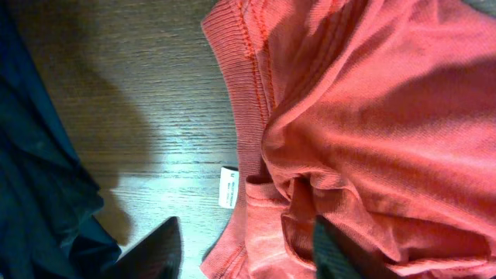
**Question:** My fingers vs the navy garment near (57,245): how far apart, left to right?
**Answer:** Roughly 111 mm to the left.

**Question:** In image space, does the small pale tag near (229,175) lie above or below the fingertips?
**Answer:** In the photo, the small pale tag near (229,175) is above the fingertips.

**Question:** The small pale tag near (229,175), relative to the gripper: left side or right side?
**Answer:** Easy: left.

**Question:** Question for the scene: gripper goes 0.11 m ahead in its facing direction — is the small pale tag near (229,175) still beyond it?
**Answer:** No.

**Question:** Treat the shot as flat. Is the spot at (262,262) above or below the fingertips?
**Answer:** The spot at (262,262) appears below the fingertips in the shot.

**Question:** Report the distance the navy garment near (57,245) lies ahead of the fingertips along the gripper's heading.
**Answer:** About 33 mm along the axis.

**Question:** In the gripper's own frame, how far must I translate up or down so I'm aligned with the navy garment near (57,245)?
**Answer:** The gripper should go 47 mm down.

